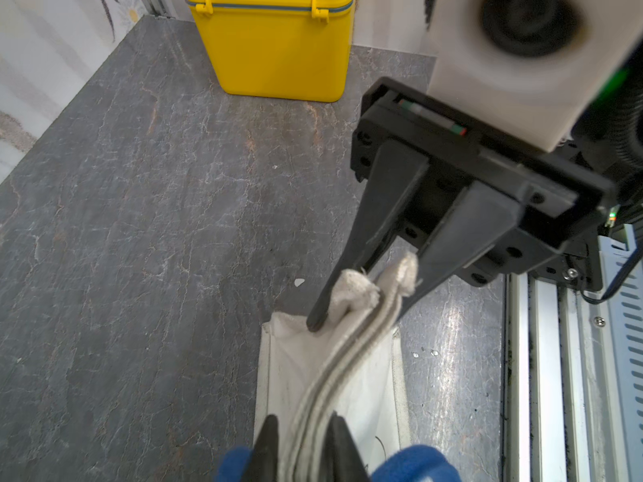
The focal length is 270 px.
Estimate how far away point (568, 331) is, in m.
0.277
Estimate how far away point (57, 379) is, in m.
0.286
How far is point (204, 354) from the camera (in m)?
0.288
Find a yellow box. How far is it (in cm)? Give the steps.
Pixel: (277, 47)
Endpoints: (207, 50), (349, 50)
Size in pixels = 349 - 207 = 142 px
True size ≈ 18.8 cm
Depth = focal length · true size / size in pixels = 270 · 18.8 / 142 = 35.7 cm
